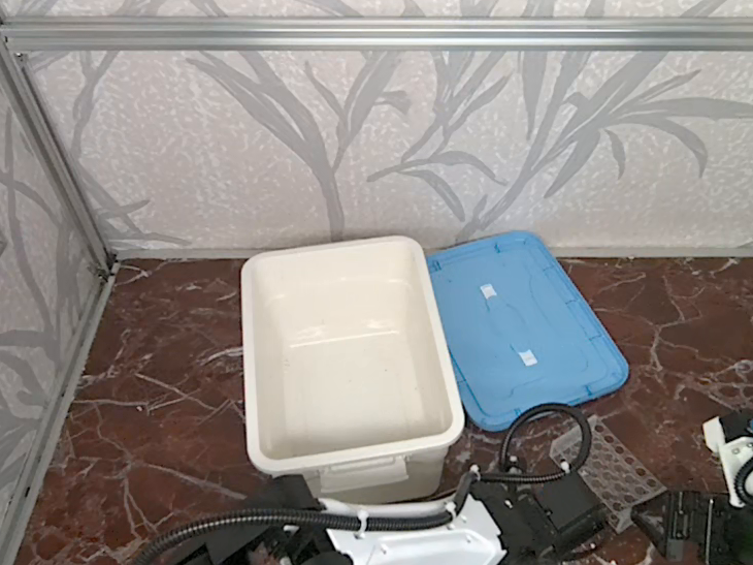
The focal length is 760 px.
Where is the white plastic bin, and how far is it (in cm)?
(352, 391), 106.6 cm
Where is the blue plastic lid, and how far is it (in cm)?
(524, 340), 112.0 cm
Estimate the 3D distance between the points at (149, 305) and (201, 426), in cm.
25.0
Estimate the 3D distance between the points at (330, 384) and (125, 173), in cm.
45.8
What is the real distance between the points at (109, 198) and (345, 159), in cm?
37.9
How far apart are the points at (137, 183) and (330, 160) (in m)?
0.302
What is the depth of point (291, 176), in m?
1.169
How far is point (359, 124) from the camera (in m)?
1.100
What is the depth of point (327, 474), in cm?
82.7
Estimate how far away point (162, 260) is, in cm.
123.7
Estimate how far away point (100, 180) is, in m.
1.163
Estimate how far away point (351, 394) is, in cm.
106.4
